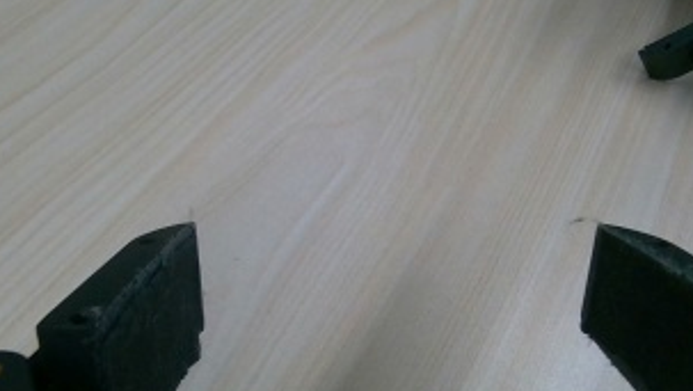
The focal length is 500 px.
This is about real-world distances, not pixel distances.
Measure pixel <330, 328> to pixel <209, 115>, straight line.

11.0 centimetres

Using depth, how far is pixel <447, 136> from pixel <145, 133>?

13.1 centimetres

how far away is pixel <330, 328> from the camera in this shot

17.4 centimetres

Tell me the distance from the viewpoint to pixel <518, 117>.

23.0 centimetres

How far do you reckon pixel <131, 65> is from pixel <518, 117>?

18.1 centimetres

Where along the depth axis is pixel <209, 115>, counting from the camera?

22.2 centimetres

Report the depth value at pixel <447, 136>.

22.3 centimetres

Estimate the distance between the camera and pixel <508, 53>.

25.2 centimetres

